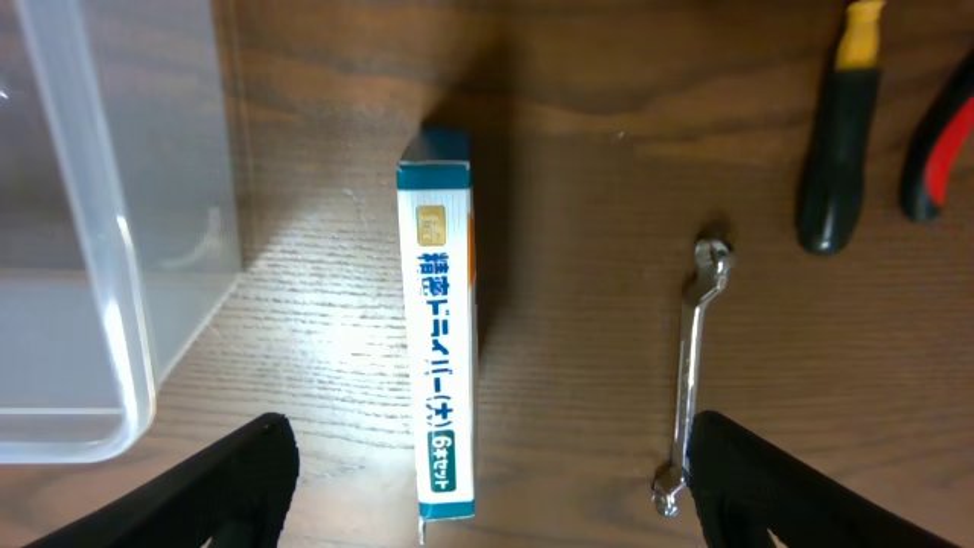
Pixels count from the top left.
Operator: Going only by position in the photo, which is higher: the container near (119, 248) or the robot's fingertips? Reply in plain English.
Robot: The container near (119, 248) is higher in the photo.
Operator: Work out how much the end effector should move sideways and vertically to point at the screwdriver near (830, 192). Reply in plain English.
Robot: 0.142 meters to the right and 0.017 meters up in the gripper's own frame.
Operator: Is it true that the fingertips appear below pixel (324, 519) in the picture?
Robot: No.
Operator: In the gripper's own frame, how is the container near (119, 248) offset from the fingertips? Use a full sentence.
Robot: It's 0.092 meters to the left, 0.025 meters up and 0.043 meters forward.
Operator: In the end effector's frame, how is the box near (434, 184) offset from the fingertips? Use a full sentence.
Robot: You'd move 0.013 meters to the left, 0.037 meters up and 0.060 meters forward.
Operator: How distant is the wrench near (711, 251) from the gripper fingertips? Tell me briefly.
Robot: roughly 0.173 meters
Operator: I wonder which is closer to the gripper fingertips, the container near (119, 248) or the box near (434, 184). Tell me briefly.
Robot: The box — that one's closer.
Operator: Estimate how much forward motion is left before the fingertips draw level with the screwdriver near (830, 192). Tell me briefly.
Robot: Approx. 0.125 meters.
